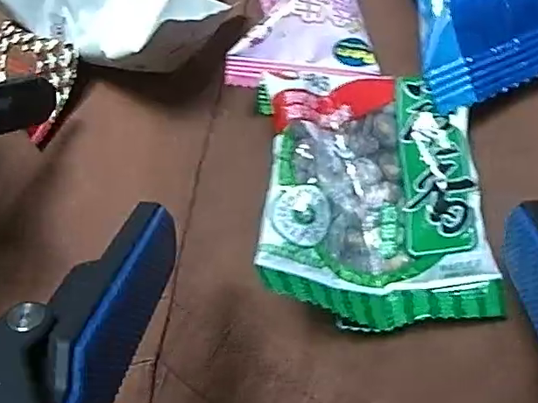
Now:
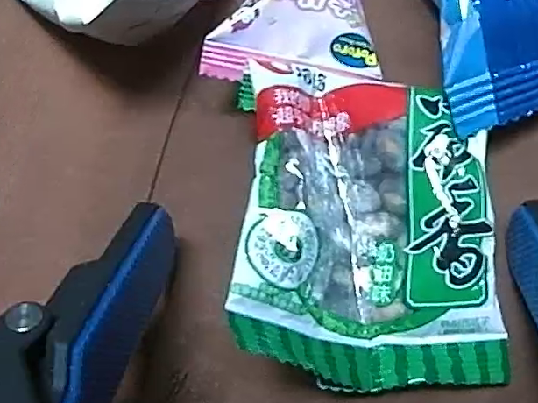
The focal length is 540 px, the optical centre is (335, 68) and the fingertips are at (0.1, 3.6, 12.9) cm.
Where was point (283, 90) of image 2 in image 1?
[292, 92]
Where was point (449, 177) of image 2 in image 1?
[434, 145]
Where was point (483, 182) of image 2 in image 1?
[464, 148]
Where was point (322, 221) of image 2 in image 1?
[332, 193]
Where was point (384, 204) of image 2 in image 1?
[384, 175]
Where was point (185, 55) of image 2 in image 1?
[215, 70]
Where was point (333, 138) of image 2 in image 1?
[339, 128]
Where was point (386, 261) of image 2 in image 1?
[390, 221]
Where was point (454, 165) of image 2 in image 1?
[437, 134]
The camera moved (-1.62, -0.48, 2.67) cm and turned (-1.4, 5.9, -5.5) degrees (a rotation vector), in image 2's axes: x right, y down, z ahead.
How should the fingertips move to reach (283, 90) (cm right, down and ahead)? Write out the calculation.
In image 1: (292, 92)
Lens distortion: small
With the camera's turn undone = (292, 92) rotated by (1.4, -5.9, 5.5) degrees = (234, 72)
Shift in x = 234 - 283 = -49 px
Pixels from centre = 234 - 335 = -101 px
Depth = (focal length * move right - pixels from centre * move ahead) / shift = (540 * (-1.62) - (-101) * 2.67) / (-49) = (-874.8 - (-269.67)) / (-49) = -605.13 / (-49) = 12.3 cm
Right of the camera = (x - centre x) * depth / focal length = (283 - 335) * 12.3 / 540 = -1.2 cm
Down from the camera = (y - centre y) * depth / focal length = (90 - 68) * 12.3 / 540 = 0.5 cm
Offset = (right, down, depth) - fingertips = (-1.2, 0.5, 12.3) - (0.1, 3.6, 12.9) = (-1.3, -3.1, -0.6) cm
Would closing now pinch that exact spot? no
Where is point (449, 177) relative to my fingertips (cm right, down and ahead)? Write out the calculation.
In image 1: (434, 145)
Lens distortion: small
With the camera's turn undone = (434, 145) rotated by (1.4, -5.9, 5.5) degrees = (370, 137)
Shift in x = 370 - 449 = -79 px
Pixels from centre = 370 - 335 = 35 px
Depth = (focal length * move right - pixels from centre * move ahead) / shift = (540 * (-1.62) - 35 * 2.67) / (-79) = (-874.8 - 93.45) / (-79) = -968.25 / (-79) = 12.3 cm
Right of the camera ≈ 2.7 cm
Down from the camera ≈ 2.6 cm
Offset = (right, down, depth) - fingertips = (2.7, 2.6, 12.3) - (0.1, 3.6, 12.9) = (2.6, -1.0, -0.6) cm
Would closing now pinch that exact spot? maybe
